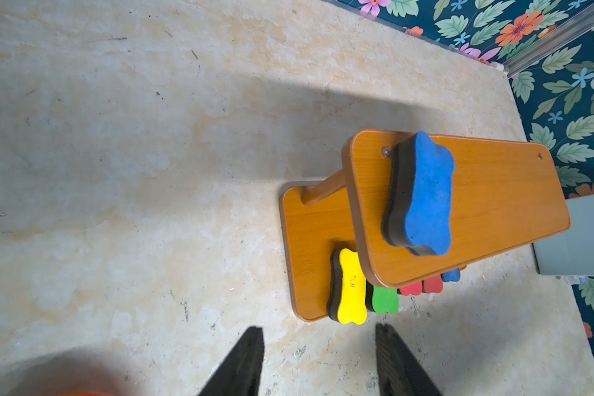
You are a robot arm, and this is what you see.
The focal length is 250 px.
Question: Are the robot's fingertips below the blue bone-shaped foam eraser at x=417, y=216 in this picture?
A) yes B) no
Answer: A)

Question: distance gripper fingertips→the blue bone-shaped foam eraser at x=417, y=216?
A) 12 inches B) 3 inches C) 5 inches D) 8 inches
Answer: B)

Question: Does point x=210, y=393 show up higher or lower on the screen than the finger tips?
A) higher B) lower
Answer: B)

